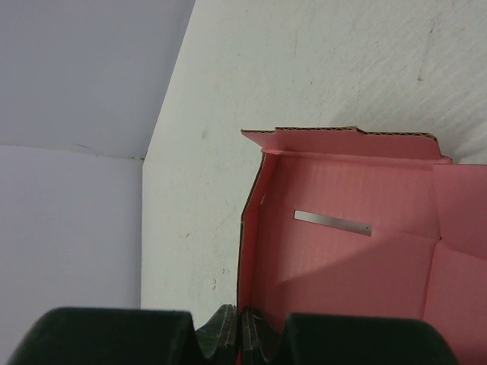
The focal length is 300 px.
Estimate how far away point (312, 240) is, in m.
0.14
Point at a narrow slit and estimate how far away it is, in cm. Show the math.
Position in the image: (332, 222)
Opposite edges: (293, 214), (371, 231)
Span in pixels = sqrt((371 - 293)^2 + (231 - 214)^2) = 80 px
Actual span ≈ 3.7 cm
Distance from the camera = focal length * actual span / span in pixels = 300 * 3.7 / 80 = 13.9 cm
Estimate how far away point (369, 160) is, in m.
0.12
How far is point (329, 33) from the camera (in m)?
0.16
